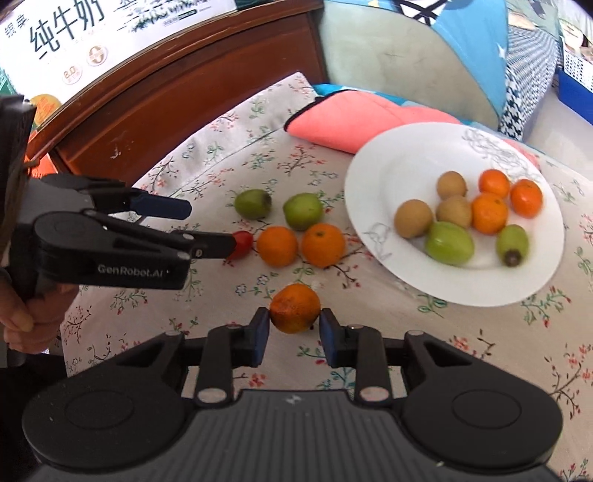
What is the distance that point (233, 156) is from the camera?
0.346 meters

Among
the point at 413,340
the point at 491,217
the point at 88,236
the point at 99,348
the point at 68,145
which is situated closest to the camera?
the point at 413,340

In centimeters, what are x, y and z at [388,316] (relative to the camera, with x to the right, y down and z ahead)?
(6.3, 4.4, 16.9)

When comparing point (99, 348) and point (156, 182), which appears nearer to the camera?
point (99, 348)

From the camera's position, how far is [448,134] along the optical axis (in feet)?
0.786

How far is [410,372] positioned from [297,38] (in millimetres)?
485

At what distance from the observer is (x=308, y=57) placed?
0.399 meters

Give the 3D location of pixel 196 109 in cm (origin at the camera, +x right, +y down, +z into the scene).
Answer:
(-13.4, -19.5, 33.4)

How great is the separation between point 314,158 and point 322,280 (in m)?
0.156

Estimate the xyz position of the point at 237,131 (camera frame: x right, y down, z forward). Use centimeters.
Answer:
(-7.5, -16.3, 35.1)

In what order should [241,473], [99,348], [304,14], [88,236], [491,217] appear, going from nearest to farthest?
1. [241,473]
2. [88,236]
3. [491,217]
4. [99,348]
5. [304,14]

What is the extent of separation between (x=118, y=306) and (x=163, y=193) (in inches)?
6.24

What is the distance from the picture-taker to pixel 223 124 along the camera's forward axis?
13.64 inches

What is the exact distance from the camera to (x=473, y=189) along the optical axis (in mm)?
205

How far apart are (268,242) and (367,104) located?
0.718 feet

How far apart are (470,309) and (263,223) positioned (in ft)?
0.610

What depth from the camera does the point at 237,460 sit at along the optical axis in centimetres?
3.8

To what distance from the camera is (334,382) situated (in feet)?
0.505

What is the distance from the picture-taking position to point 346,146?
27.8cm

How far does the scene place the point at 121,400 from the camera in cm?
4.8

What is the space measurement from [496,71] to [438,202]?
231 mm

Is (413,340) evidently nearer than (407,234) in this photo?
Yes

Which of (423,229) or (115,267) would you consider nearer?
(115,267)
